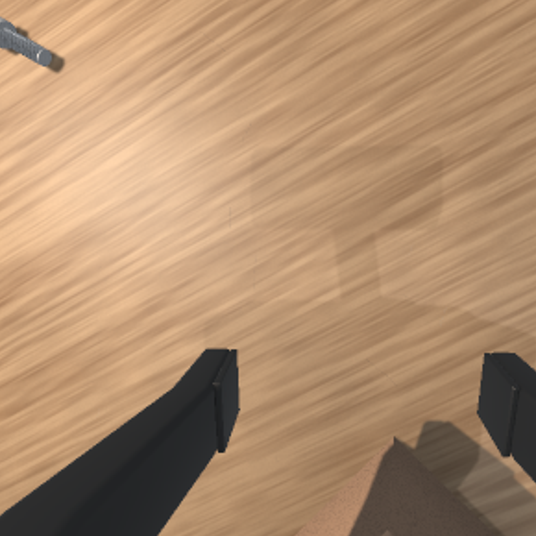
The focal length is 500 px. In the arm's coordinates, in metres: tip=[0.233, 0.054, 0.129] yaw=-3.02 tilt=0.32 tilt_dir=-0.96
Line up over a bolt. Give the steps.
Bolt: pixel (15, 41)
Going straight down, the gripper lands at: (373, 357)
Offset right in the image ≈ -0.164 m
Offset up in the image ≈ 0.141 m
Image right, in the arm's axes = (cos(yaw), sin(yaw)) = (cos(-3.02), sin(-3.02)) = (-0.993, -0.121)
Image up, in the arm's axes = (-sin(yaw), cos(yaw)) = (0.121, -0.993)
Move = offset right × image right + offset up × image up = -0.164 × (-0.993, -0.121) + 0.141 × (0.121, -0.993) = (0.180, -0.120) m
Target = tip + move = (0.233, 0.054) + (0.180, -0.120) = (0.413, -0.066) m
Length of the move = √(0.180² + (-0.120)²) = 0.216 m
Lined up before moving (within 0.02 m)? 0.216 ≥ 0.02, so no
